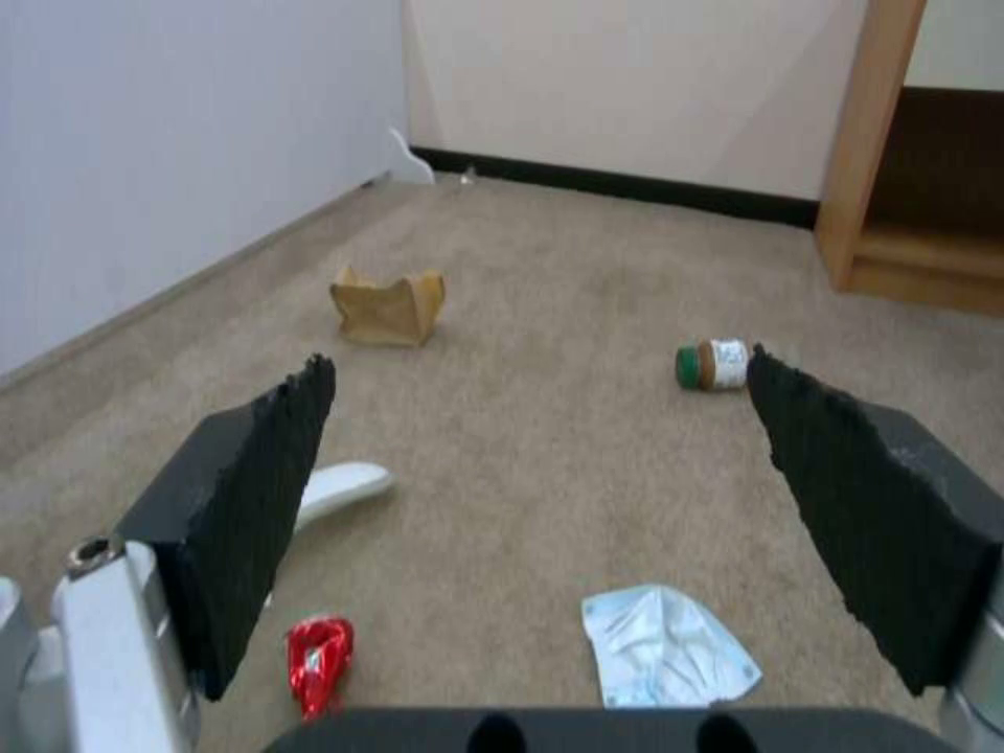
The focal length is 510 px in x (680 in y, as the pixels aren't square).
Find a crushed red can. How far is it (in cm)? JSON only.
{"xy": [320, 649], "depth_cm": 38.5}
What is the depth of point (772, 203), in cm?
123.5
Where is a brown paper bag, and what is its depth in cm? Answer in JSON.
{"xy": [388, 305], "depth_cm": 75.9}
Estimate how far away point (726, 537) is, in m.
0.531
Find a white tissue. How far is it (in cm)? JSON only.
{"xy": [670, 645], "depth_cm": 42.0}
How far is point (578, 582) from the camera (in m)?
0.488
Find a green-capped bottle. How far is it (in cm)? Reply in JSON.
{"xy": [714, 364], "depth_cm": 69.8}
